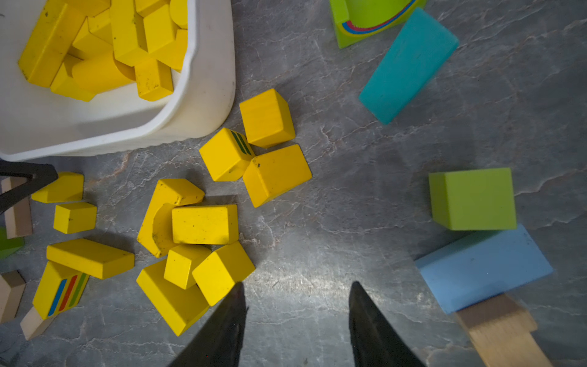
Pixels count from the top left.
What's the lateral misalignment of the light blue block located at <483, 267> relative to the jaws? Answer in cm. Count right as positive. +11.0
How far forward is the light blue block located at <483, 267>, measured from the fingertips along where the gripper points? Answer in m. 0.025
